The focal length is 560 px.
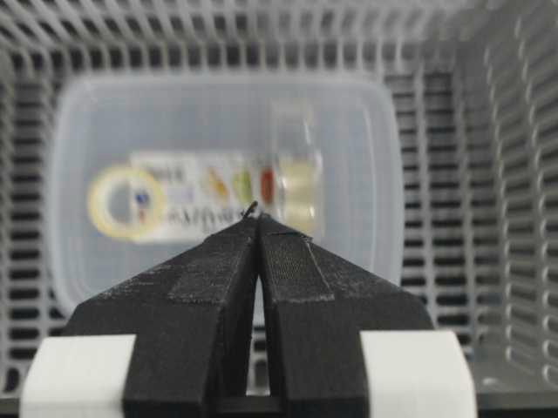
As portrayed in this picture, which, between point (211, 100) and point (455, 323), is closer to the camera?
point (211, 100)

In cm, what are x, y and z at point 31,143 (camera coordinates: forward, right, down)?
(41.0, -17.6, -4.6)

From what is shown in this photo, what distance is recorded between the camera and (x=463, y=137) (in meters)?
0.415

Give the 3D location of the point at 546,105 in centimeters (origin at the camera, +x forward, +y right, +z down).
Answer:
(34.7, 17.4, -6.3)

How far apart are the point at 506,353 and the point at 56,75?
0.382 m

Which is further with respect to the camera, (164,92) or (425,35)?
(425,35)

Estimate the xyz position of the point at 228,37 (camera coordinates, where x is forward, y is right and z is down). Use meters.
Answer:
(0.414, -0.030, -0.126)

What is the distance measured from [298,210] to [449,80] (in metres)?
0.192

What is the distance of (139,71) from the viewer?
41.7cm

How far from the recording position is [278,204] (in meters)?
0.319

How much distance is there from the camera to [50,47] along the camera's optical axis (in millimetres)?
414

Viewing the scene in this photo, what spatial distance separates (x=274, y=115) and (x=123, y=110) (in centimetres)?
9.1

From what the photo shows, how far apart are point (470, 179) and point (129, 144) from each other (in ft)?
0.812

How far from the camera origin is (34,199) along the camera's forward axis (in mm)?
405

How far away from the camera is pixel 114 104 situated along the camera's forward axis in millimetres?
336

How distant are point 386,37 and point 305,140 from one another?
0.441 feet

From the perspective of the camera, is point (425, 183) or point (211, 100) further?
point (425, 183)

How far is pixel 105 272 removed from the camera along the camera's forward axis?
1.058 feet

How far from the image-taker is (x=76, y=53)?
41.6 cm

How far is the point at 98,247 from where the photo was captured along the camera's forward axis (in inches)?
12.70

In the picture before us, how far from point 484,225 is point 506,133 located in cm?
6.9
